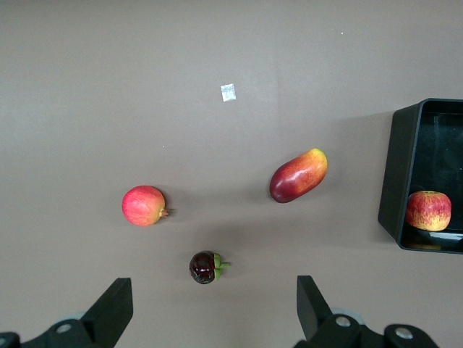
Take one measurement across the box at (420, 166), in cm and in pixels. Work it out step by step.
Real size ≈ 23.8 cm
Opposite edges: (420, 102), (420, 250)
Size in pixels = 250 - 102 = 148 px
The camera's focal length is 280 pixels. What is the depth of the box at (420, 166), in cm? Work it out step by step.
Distance from the camera = focal length · real size / size in pixels = 280 · 23.8 / 148 = 45.0 cm
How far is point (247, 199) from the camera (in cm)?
55.8
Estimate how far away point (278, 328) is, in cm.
60.1
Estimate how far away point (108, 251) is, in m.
0.60
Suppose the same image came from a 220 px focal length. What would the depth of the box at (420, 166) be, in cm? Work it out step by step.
Distance from the camera = focal length · real size / size in pixels = 220 · 23.8 / 148 = 35.4 cm
